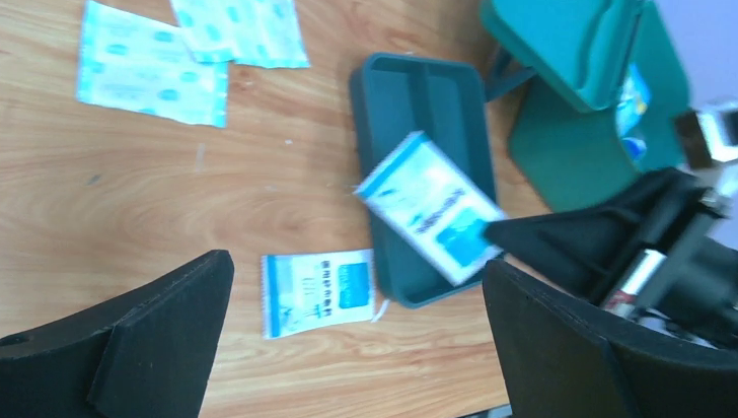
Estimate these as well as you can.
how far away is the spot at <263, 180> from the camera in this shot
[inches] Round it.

The distance between the lens and the spot at <263, 180> is 13 in.

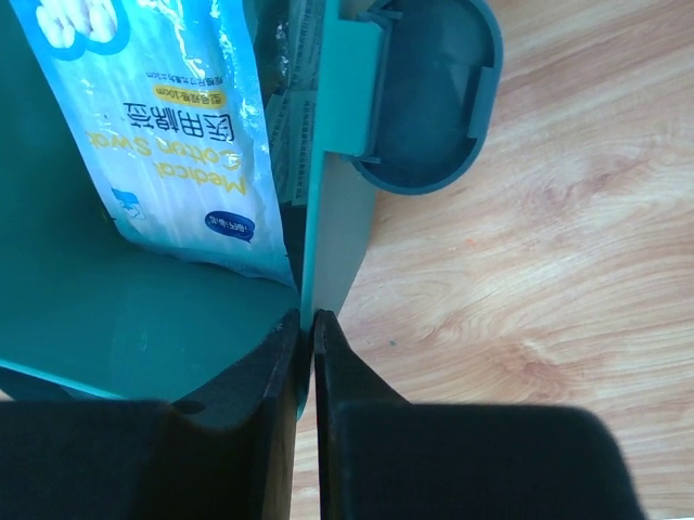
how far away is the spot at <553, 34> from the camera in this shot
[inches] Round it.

The distance between the lens and the spot at <553, 34> is 8 in.

